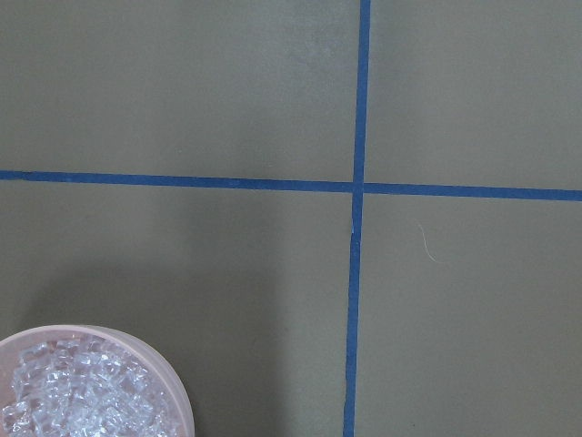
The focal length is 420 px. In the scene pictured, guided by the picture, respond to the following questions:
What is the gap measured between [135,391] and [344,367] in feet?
0.625

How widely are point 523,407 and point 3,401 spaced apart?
47.0cm

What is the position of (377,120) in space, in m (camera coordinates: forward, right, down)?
(0.414, 0.084, -0.095)

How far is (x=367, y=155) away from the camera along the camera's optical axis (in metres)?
0.412

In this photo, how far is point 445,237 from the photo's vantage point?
15.90 inches

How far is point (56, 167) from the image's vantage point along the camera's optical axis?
430mm

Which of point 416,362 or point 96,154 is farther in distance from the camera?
point 96,154

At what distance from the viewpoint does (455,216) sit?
40.4 centimetres

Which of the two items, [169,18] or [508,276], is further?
[169,18]

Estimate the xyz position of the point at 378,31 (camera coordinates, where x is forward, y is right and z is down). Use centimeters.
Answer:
(41.9, 8.6, -18.5)

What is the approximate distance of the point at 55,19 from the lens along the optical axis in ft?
1.440

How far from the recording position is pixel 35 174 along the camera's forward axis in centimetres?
43.1

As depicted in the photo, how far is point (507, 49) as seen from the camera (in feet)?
1.346

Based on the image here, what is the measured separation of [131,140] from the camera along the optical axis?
1.400 feet

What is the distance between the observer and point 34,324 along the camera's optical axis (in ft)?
1.385

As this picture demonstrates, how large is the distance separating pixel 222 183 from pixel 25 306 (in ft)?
0.772

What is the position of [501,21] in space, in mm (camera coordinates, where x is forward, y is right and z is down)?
(412, 206, -192)

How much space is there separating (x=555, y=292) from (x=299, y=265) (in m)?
0.242

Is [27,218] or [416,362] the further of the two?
[27,218]

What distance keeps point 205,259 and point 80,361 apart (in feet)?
0.454

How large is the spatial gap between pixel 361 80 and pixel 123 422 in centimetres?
38.4
